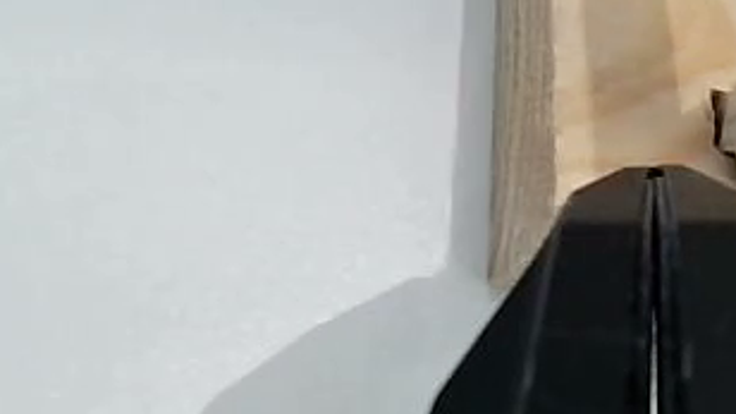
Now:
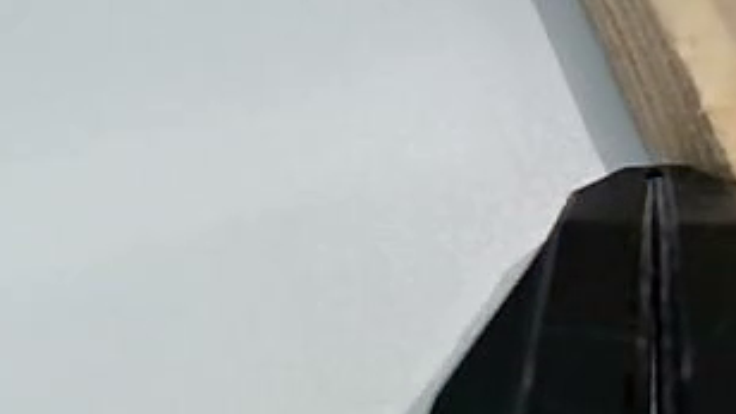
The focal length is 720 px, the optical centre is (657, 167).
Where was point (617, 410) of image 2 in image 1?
on the gripper
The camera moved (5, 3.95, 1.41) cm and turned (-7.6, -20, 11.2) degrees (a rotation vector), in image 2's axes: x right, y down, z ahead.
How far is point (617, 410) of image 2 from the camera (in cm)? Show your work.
Match in image 1: it moves with the camera, so can't triangulate
Depth ≈ 6.0 cm
